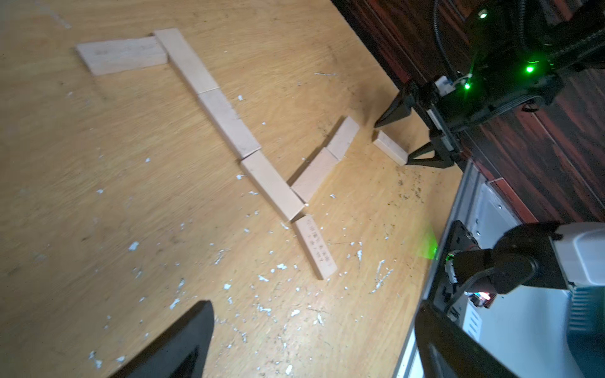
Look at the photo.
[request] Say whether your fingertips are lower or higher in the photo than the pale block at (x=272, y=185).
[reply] In the photo, the fingertips appear lower than the pale block at (x=272, y=185).
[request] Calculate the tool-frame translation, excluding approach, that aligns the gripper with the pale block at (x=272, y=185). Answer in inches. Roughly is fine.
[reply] It's 2 in left and 1 in down in the gripper's frame.
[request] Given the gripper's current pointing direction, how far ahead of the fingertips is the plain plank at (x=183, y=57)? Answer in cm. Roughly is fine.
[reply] About 24 cm along the axis.
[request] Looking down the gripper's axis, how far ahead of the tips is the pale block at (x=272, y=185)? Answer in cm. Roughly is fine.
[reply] That'd be 18 cm.
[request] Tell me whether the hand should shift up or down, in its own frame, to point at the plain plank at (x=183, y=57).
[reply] Go up.
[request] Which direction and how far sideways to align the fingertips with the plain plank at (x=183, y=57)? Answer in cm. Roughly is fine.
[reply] Close to 15 cm left.
